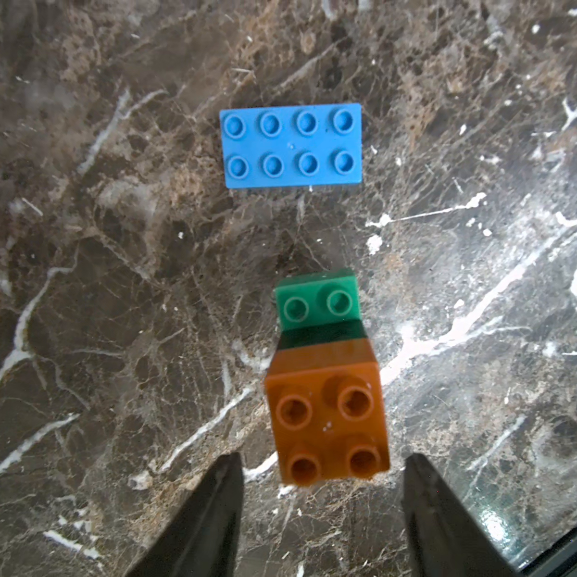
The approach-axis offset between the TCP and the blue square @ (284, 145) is 3.8 in.
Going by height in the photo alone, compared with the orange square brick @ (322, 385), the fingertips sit lower.
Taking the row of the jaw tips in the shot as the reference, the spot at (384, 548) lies below it.
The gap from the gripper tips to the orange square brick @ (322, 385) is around 1.1 in.
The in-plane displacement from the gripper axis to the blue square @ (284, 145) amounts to 0.6 in left and 3.0 in up.
